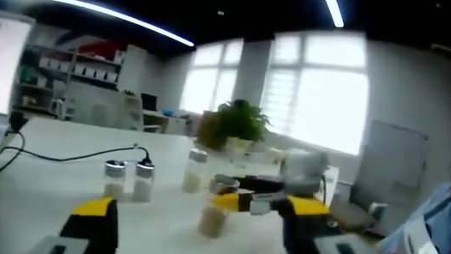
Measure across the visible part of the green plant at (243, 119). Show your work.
Actual size ≈ 33.7 cm
Edge pixels: (217, 122), (268, 118)
Size in the image = √((268 − 217)² + (122 − 118)²) = 51 px
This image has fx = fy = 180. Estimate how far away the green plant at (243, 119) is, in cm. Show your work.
Distance from the camera = focal length × actual size ÷ size in the image = 180 × 33.7 ÷ 51 = 118.9 cm
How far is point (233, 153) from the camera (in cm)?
105.8
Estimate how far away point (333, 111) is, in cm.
193.0
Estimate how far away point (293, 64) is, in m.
2.453
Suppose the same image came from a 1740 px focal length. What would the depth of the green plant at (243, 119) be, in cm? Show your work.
Distance from the camera = focal length × actual size ÷ size in the image = 1740 × 33.7 ÷ 51 = 1149.8 cm
